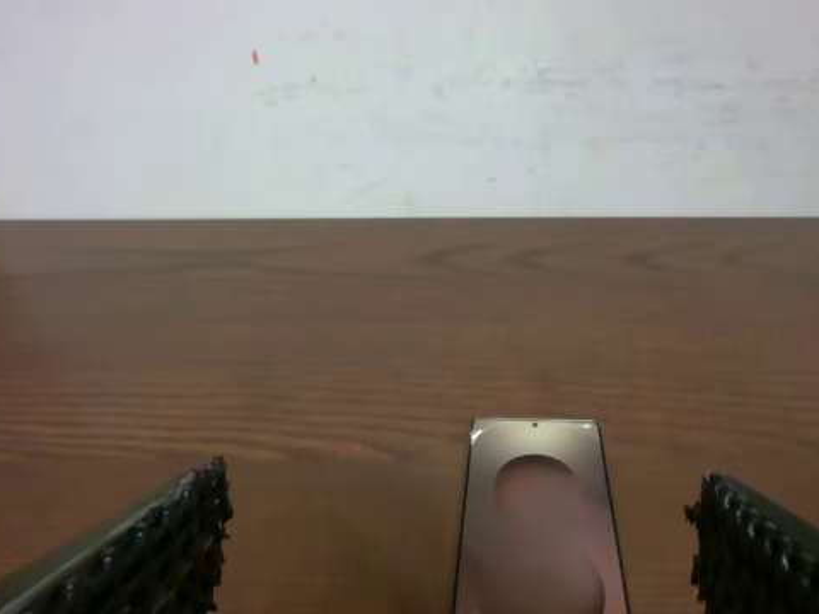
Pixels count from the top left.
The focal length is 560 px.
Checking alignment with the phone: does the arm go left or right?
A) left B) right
B
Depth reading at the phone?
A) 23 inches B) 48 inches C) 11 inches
C
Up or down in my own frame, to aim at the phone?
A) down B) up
A
